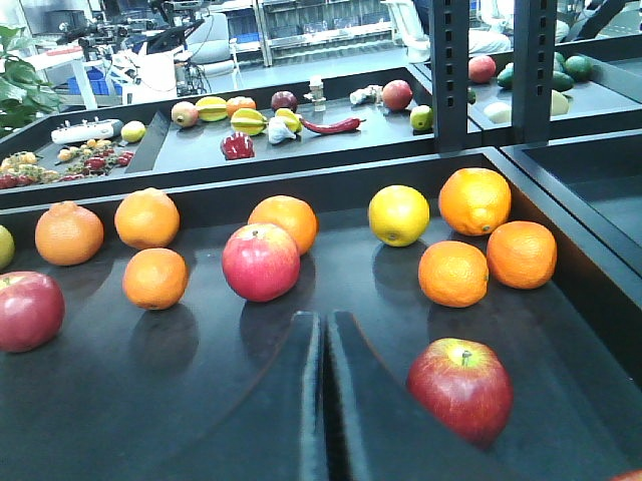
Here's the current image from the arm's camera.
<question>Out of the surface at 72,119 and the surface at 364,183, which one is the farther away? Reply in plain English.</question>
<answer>Checking the surface at 72,119 against the surface at 364,183, the farther from the camera turns out to be the surface at 72,119.</answer>
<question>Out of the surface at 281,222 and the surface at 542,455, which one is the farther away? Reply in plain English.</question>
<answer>Checking the surface at 281,222 against the surface at 542,455, the farther from the camera turns out to be the surface at 281,222.</answer>
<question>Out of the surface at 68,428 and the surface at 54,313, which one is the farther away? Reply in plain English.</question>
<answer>Checking the surface at 68,428 against the surface at 54,313, the farther from the camera turns out to be the surface at 54,313.</answer>
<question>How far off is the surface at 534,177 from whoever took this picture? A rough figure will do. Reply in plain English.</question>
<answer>As far as I can tell, the surface at 534,177 is 691 millimeters from the camera.</answer>
